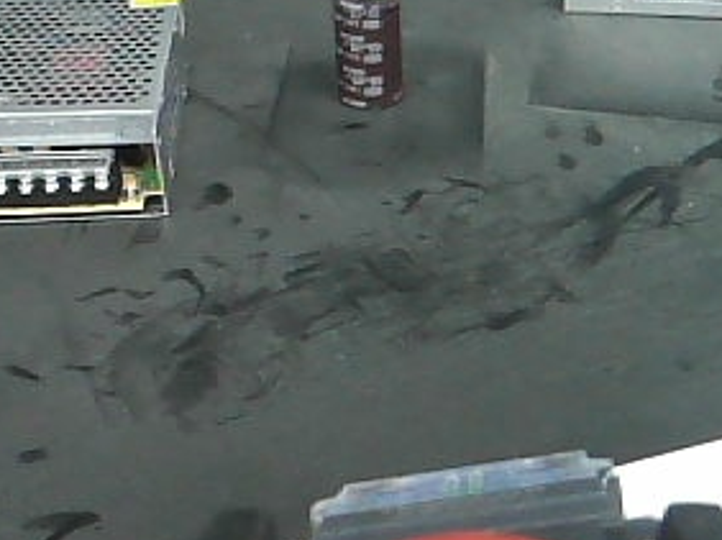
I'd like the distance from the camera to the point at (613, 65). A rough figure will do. 0.60 m.
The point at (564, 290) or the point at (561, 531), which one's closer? The point at (561, 531).
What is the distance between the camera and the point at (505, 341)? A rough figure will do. 0.44 m.
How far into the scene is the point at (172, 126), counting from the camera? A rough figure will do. 0.54 m.
